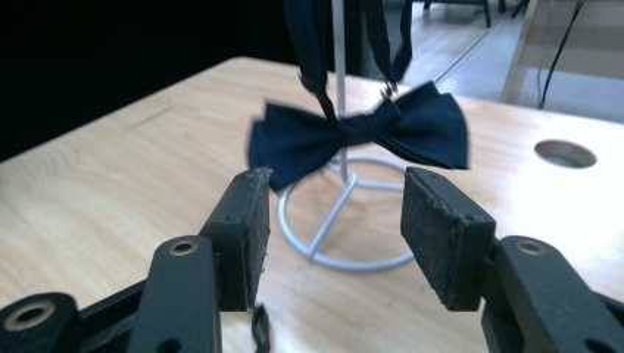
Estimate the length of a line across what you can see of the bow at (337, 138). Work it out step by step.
True size ~ 10.8 cm
Edges: (250, 149), (464, 123)
Size in pixels = sqrt((464 - 250)**2 + (149 - 123)**2) = 216 px
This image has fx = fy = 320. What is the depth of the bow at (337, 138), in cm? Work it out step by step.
Distance from the camera = focal length * true size / size in pixels = 320 * 10.8 / 216 = 16.0 cm
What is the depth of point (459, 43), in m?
2.459
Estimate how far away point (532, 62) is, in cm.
122.7
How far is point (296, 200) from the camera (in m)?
0.291
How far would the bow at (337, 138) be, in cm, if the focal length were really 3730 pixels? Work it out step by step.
Distance from the camera = focal length * true size / size in pixels = 3730 * 10.8 / 216 = 186.5 cm
